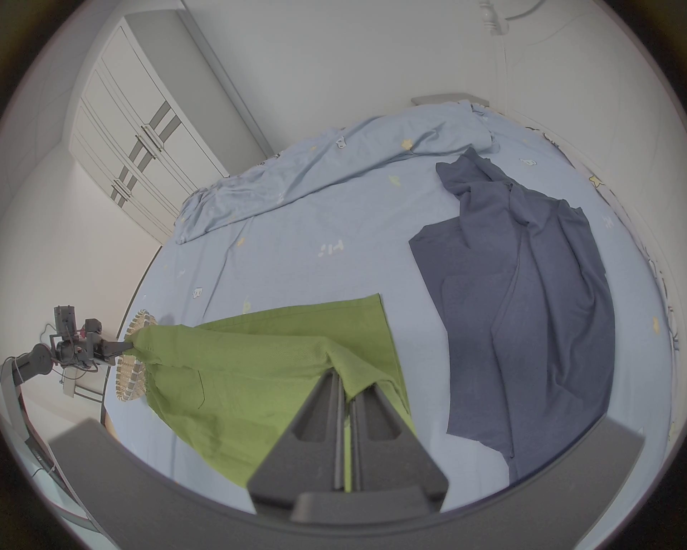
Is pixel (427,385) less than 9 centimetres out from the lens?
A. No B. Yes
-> A
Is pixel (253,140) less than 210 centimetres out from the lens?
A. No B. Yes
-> B
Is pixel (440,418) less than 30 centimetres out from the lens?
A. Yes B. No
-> A
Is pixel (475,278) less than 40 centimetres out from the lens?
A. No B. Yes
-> B
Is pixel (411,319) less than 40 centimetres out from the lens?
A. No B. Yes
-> B
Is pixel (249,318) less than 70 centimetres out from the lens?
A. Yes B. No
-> A
